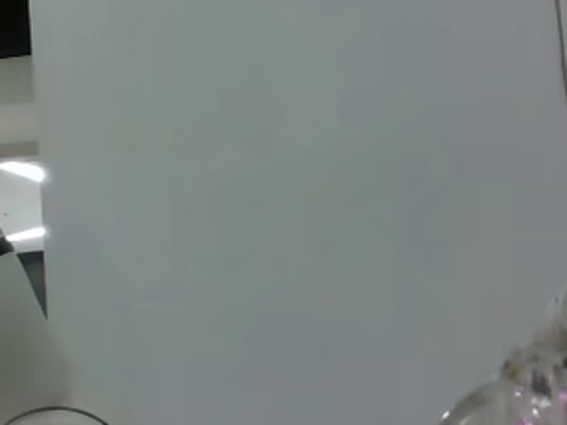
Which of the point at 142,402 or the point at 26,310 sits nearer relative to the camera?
the point at 26,310

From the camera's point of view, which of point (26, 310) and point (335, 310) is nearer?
point (26, 310)

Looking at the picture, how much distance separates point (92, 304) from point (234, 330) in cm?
10.5

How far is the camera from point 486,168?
78.1 cm

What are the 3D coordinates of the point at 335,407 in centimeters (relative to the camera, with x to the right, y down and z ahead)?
(3.6, 13.5, 77.5)

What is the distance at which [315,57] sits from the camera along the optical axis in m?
0.804

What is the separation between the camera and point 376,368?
0.774m

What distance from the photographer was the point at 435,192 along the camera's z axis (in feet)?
2.569

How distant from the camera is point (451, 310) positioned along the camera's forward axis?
2.534 ft

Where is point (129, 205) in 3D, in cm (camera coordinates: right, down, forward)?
(-11.2, -0.5, 80.5)

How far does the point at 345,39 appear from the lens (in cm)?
80.4

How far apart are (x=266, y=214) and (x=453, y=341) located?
157 millimetres

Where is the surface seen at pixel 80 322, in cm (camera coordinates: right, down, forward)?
(-14.7, 8.0, 79.7)

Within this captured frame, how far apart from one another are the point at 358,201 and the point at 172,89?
0.159 metres

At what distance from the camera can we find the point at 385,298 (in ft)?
2.553

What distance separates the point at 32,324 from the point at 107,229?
34.8 cm

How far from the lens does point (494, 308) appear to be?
0.769 meters

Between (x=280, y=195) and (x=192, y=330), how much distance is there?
11.5cm

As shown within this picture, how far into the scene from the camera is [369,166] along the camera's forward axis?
0.790 metres

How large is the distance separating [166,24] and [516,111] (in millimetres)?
259

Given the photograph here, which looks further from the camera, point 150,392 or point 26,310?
point 150,392
